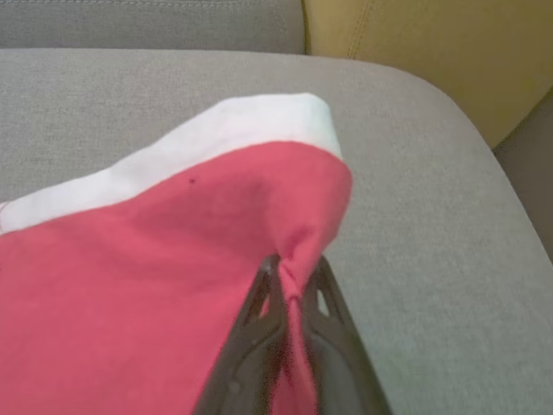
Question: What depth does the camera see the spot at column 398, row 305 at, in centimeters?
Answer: 20.9

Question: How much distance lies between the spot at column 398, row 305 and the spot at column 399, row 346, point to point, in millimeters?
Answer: 22

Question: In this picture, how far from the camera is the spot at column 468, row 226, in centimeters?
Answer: 25.8

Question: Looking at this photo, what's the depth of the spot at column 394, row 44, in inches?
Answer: 15.2

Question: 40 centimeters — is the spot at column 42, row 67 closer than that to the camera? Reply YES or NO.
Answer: YES.

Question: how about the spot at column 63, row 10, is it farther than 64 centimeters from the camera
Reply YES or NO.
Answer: NO.

